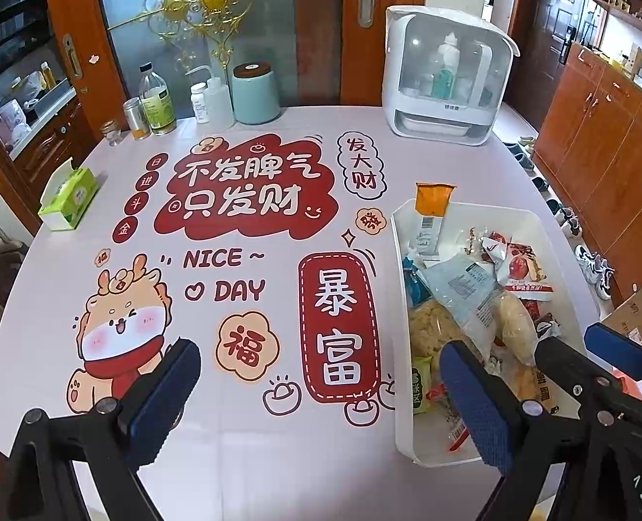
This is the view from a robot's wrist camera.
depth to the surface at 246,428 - 0.30 m
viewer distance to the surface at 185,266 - 0.42 m
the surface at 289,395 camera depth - 0.32 m
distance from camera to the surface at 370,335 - 0.36 m
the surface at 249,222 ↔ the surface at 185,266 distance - 0.12 m
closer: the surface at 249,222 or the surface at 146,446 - the surface at 146,446
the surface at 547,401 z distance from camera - 0.25 m
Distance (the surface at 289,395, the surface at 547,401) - 0.31 m
